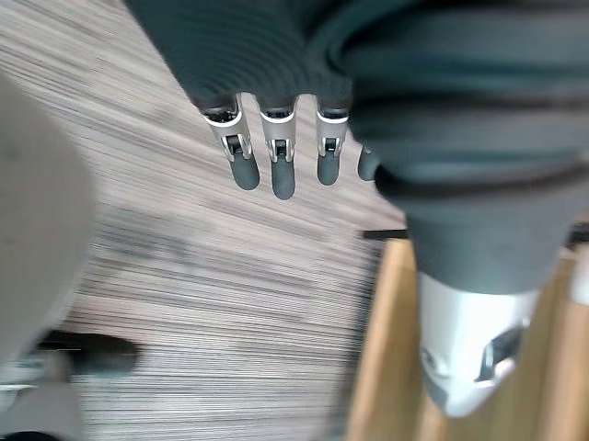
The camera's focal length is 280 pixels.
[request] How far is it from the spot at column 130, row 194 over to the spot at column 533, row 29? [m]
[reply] 0.568 m
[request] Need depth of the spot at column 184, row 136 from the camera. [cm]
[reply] 53.6 cm
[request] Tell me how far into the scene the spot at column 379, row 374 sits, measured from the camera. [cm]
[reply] 60.4 cm
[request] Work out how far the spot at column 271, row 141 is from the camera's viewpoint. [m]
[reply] 0.143 m
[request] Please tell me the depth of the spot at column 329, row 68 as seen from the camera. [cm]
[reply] 6.7 cm
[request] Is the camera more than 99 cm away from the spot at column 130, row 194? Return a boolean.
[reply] False
